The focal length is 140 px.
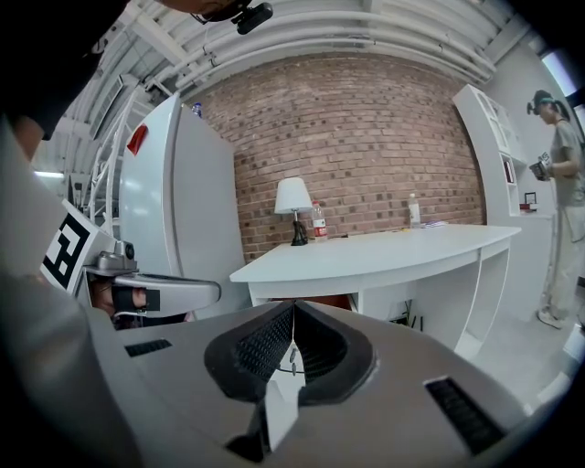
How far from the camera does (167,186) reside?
37.8cm

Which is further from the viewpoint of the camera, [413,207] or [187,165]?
[413,207]

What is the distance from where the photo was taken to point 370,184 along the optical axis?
79.7cm

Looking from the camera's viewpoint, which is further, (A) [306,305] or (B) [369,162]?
(B) [369,162]

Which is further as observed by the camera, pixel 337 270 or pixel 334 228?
pixel 334 228

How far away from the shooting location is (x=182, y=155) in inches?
17.14

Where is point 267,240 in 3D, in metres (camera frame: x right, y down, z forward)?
(-0.180, 0.050, 0.937)

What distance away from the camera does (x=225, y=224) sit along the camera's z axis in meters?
0.740

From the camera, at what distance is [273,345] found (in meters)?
0.071

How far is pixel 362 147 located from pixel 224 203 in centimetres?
95.1

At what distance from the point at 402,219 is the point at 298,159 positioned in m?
0.803

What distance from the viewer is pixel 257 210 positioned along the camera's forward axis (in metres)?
0.933

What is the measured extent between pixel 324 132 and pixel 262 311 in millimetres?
1071

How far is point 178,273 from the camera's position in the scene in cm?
40.1

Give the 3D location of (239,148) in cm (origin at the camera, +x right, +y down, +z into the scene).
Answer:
(-40.9, -64.9, 92.1)

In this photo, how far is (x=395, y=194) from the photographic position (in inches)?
30.42

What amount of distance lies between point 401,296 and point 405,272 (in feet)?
1.882

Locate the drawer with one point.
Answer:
(314, 299)
